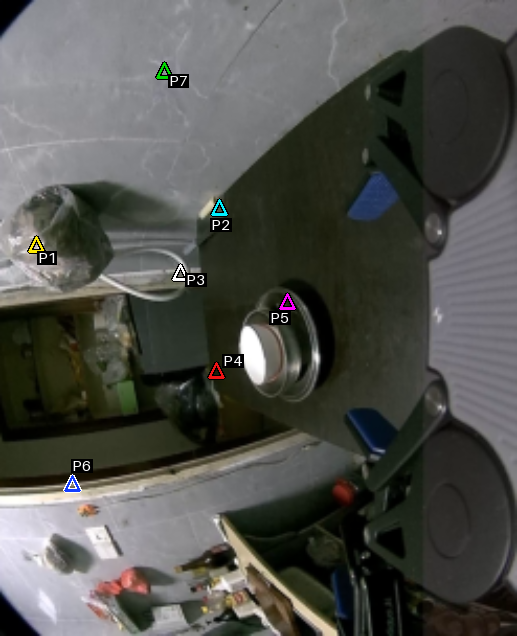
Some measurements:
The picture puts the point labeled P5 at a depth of 16.3 inches.
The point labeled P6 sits 30.1 inches from the camera.
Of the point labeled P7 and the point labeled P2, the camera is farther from the point labeled P2.
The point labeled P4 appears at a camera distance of 30.1 inches.
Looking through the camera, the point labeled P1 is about 15.8 inches away.
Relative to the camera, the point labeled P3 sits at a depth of 40.4 inches.
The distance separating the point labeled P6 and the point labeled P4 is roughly 30.4 inches.
